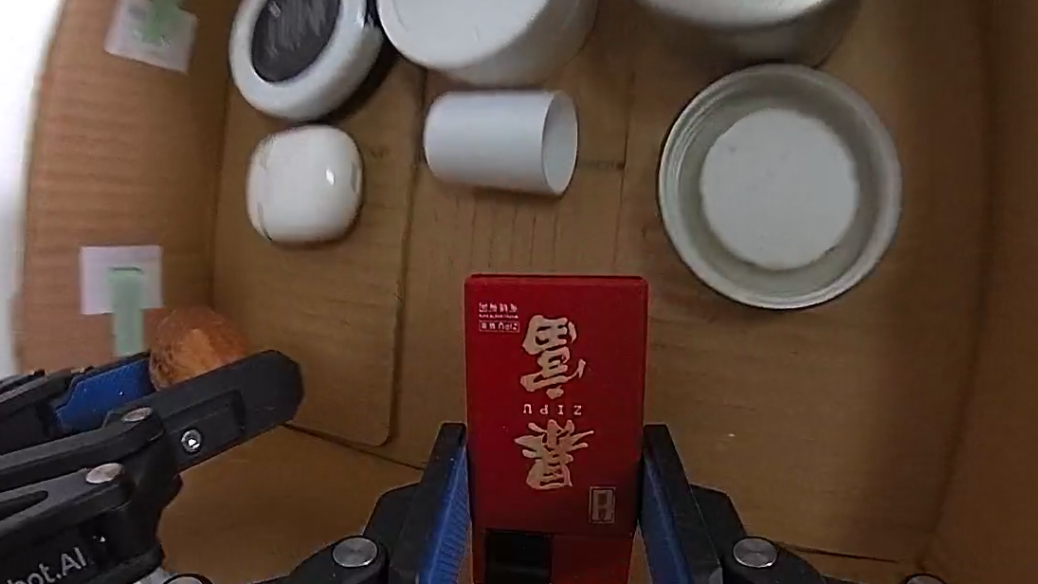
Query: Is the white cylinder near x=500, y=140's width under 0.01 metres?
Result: No
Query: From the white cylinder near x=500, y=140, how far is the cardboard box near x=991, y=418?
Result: Around 0.159 metres
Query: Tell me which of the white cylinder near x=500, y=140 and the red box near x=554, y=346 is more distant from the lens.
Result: The white cylinder
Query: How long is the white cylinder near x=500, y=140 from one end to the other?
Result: Around 0.046 metres
